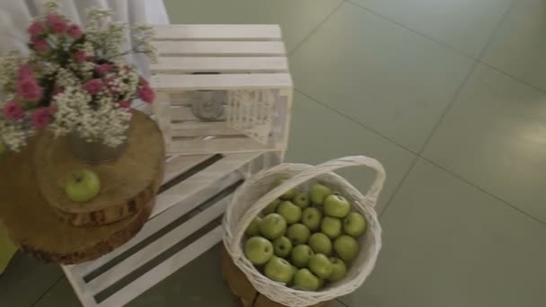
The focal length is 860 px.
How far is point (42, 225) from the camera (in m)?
1.875
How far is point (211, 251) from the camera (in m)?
2.396
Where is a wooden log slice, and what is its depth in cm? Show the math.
Position in the image: (112, 176)
Endpoints: (39, 190), (163, 162)
Span in the image = √((163 - 39)² + (190 - 162)²) = 127 px
Real span ≈ 27.9 cm
Depth = focal length × real span / span in the image = 860 × 27.9 / 127 = 188.9 cm
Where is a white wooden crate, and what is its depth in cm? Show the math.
Position in the image: (223, 86)
Endpoints: (153, 65), (289, 113)
Span in the image = √((289 - 153)² + (113 - 65)²) = 144 px
Real span ≈ 34.9 cm
Depth = focal length × real span / span in the image = 860 × 34.9 / 144 = 208.4 cm
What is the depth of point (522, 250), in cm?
248.8
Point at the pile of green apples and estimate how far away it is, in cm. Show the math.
Position in the image: (305, 238)
Endpoints: (245, 255), (365, 220)
Span in the image = √((365 - 245)² + (255 - 220)²) = 125 px
Real span ≈ 31.7 cm
Depth = focal length × real span / span in the image = 860 × 31.7 / 125 = 218.1 cm
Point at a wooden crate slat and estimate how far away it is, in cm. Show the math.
Position in the image: (162, 220)
Endpoints: (78, 274), (240, 175)
Span in the image = √((240 - 78)² + (274 - 175)²) = 190 px
Real span ≈ 52.5 cm
Depth = focal length × real span / span in the image = 860 × 52.5 / 190 = 237.6 cm
